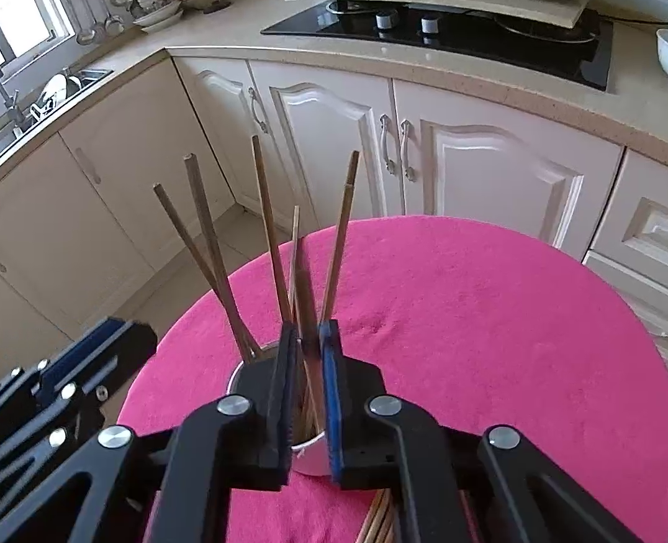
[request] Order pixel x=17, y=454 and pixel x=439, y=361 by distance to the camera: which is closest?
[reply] pixel x=17, y=454
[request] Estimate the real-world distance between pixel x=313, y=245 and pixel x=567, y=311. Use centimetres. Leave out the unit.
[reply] 29.1
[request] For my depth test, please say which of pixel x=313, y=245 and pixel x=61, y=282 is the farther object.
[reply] pixel x=61, y=282
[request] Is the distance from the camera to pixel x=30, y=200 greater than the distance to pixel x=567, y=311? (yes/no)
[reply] Yes.
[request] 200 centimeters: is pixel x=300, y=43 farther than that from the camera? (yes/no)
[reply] No.
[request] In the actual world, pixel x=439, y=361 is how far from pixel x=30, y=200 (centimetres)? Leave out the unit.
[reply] 110.5
